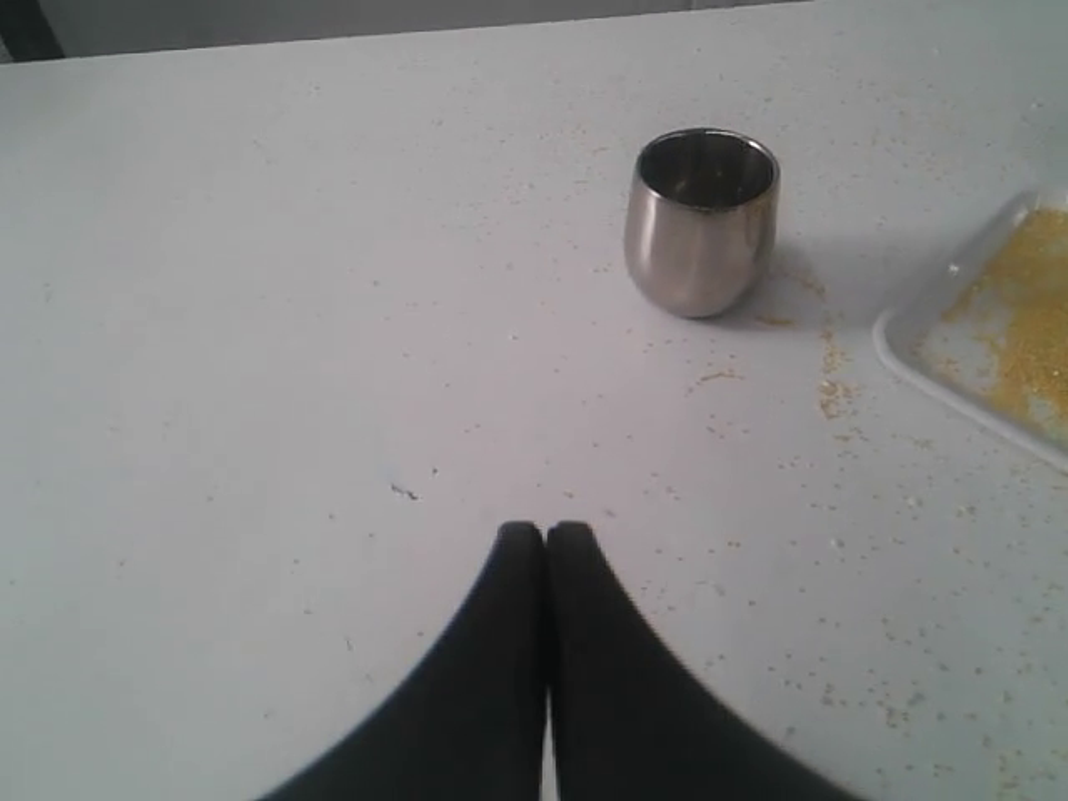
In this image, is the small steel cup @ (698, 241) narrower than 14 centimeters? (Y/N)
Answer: Y
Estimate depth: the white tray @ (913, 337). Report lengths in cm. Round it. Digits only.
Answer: 41
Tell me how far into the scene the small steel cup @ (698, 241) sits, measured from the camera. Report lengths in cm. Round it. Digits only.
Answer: 38
